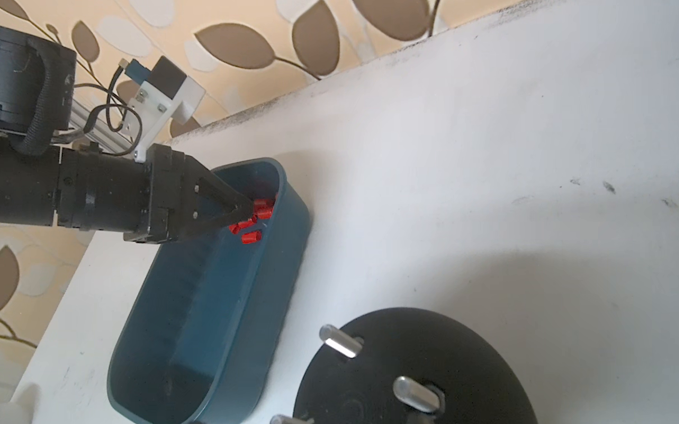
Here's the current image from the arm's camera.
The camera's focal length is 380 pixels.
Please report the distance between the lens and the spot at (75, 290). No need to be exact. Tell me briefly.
The spot at (75, 290) lies at roughly 61 centimetres from the camera.
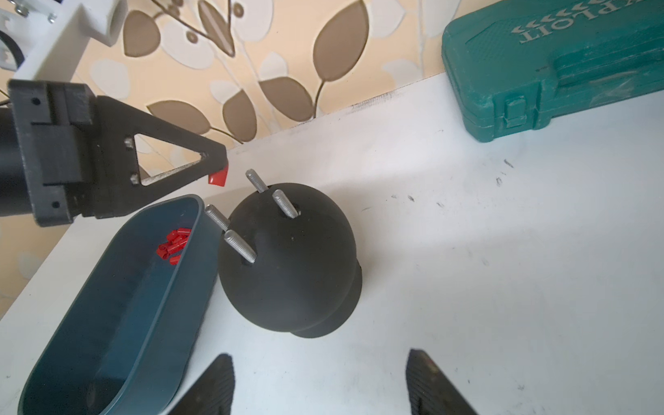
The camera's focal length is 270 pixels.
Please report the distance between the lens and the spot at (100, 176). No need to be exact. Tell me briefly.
The spot at (100, 176) lies at roughly 17 centimetres from the camera.
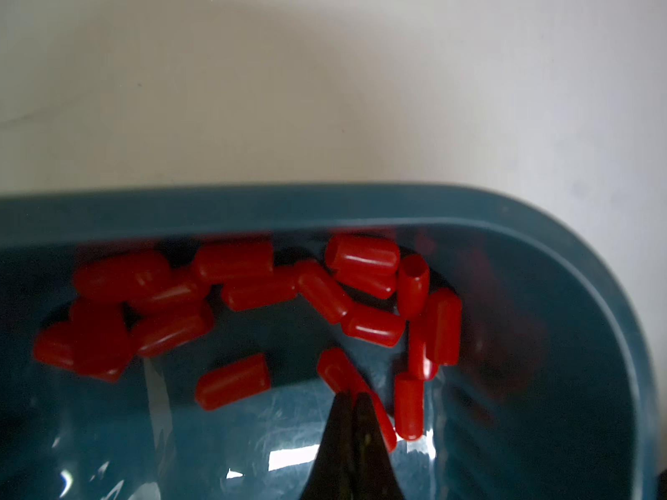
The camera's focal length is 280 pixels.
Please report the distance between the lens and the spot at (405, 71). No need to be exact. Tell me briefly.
The spot at (405, 71) lies at roughly 10 centimetres from the camera.
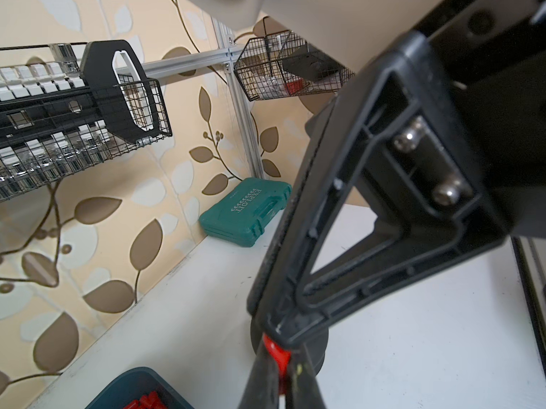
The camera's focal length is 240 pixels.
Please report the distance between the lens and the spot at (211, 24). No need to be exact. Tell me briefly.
The spot at (211, 24) lies at roughly 67 centimetres from the camera.
